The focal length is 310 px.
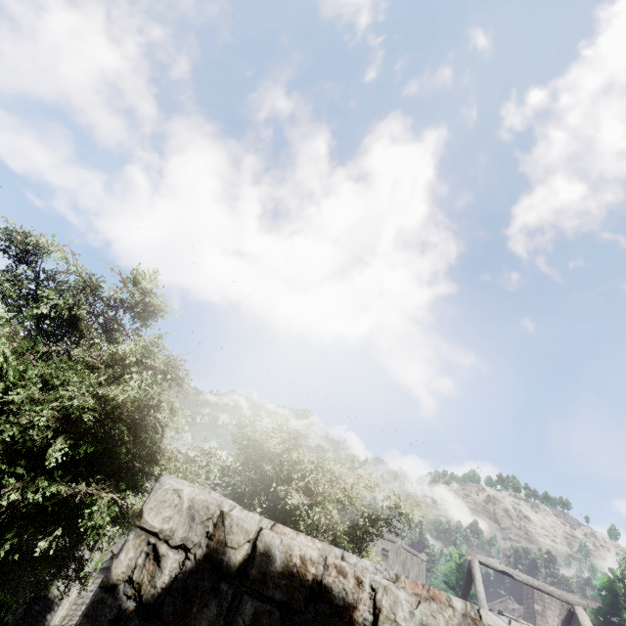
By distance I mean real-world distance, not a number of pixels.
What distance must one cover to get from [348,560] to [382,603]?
328 millimetres

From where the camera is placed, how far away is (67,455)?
17.5ft

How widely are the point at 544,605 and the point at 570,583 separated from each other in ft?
121

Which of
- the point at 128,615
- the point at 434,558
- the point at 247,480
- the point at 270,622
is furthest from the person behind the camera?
the point at 434,558

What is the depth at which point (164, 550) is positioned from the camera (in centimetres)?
267

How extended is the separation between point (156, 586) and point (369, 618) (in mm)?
1683

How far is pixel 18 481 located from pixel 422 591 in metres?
6.56

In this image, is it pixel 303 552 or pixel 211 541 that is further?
pixel 211 541

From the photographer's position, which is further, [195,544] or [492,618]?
[195,544]

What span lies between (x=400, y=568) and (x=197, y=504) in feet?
113

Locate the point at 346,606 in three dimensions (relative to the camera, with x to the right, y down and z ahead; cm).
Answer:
(24, 209, 222)

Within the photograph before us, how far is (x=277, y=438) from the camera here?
12.8 m

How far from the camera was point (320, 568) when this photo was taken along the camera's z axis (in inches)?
94.2

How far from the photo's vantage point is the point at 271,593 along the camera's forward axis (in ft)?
7.70

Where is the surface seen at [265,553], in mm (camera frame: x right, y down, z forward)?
(-382, 1936, 2523)

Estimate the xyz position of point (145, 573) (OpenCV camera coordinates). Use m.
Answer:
(-1.38, 2.15, 2.58)

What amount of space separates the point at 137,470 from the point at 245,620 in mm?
5420

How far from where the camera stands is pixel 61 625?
14.7 meters

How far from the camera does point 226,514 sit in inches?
109

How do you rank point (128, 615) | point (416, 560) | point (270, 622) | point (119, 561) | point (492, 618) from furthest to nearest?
point (416, 560)
point (119, 561)
point (128, 615)
point (270, 622)
point (492, 618)

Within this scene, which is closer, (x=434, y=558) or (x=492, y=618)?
(x=492, y=618)

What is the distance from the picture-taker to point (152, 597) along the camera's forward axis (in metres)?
2.46

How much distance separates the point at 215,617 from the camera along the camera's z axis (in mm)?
2311
